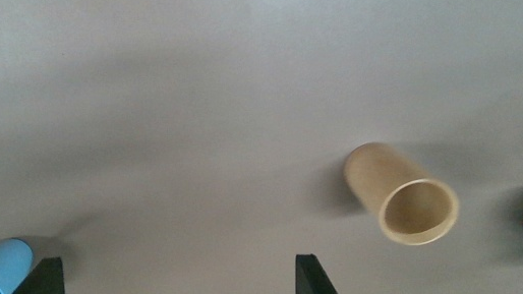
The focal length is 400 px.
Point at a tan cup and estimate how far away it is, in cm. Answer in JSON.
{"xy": [415, 207], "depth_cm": 47.7}
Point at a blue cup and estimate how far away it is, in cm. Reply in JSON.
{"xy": [2, 268], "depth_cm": 50.7}
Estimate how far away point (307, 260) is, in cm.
14.0
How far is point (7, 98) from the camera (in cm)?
52.5
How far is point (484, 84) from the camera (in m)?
0.51
